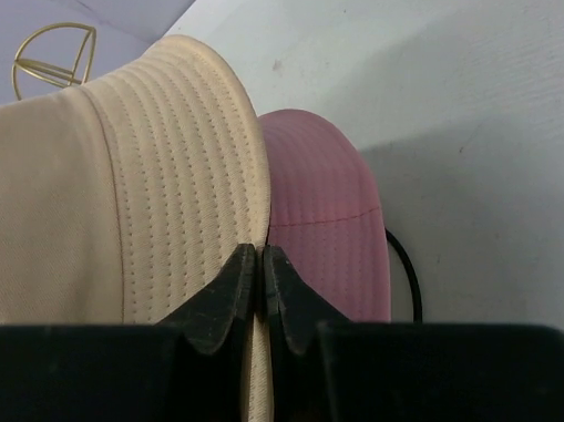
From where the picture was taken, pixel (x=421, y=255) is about 28.4 cm away.
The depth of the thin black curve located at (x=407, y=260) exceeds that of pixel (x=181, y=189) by 13.3 cm.
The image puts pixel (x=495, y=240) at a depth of 24.7 cm.
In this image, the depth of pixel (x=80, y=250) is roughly 15.2 cm.
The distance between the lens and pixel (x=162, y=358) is 3.8 cm.
